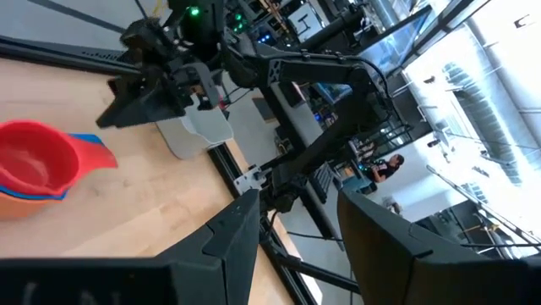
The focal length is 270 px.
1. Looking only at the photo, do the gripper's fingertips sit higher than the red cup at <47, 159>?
no
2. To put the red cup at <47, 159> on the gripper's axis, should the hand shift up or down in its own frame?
down
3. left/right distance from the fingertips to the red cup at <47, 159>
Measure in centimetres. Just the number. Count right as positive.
-24.5
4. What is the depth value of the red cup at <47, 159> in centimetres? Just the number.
28.1
